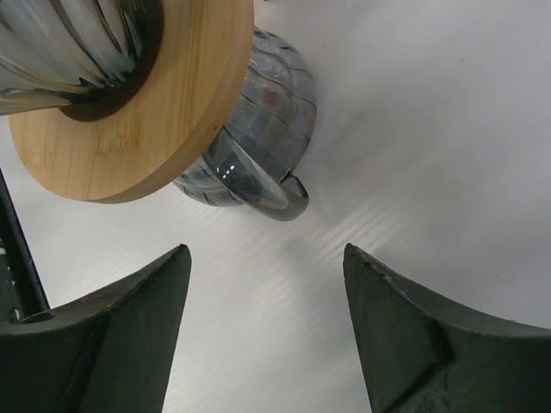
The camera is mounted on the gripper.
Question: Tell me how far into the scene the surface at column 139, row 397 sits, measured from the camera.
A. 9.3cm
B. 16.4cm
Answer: A

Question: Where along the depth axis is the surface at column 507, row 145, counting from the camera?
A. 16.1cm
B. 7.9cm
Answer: A

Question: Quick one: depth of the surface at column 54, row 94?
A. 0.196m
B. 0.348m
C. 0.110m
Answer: C

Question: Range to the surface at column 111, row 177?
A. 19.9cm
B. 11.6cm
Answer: B

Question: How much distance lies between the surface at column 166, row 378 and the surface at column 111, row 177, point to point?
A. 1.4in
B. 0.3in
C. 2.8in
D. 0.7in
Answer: C

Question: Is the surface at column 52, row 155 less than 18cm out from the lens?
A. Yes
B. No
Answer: A

